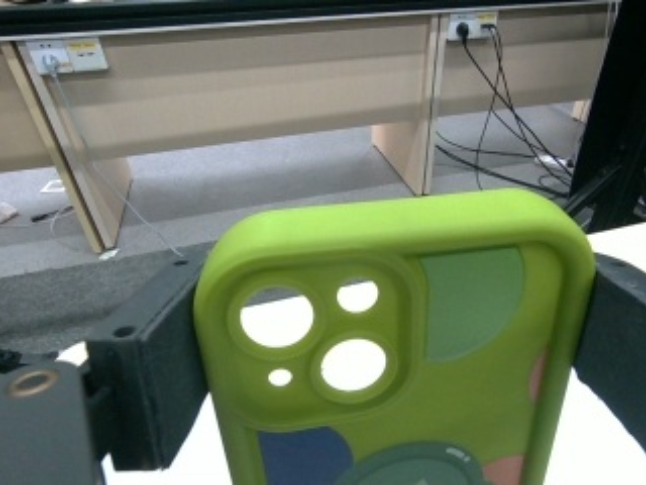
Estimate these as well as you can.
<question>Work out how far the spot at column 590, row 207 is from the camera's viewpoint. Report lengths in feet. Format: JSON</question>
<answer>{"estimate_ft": 4.4}</answer>
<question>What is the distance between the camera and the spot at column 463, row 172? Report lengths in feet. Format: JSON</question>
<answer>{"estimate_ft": 6.2}</answer>
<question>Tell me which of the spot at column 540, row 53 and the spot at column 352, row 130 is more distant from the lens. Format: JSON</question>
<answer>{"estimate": "spot at column 352, row 130"}</answer>
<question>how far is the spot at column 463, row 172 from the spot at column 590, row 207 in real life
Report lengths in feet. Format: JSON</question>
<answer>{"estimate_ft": 2.0}</answer>
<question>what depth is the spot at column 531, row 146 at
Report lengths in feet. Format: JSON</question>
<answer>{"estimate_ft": 6.5}</answer>
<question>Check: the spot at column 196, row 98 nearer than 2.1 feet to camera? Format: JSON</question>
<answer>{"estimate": false}</answer>
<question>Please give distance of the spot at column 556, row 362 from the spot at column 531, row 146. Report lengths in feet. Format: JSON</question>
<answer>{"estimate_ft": 7.2}</answer>
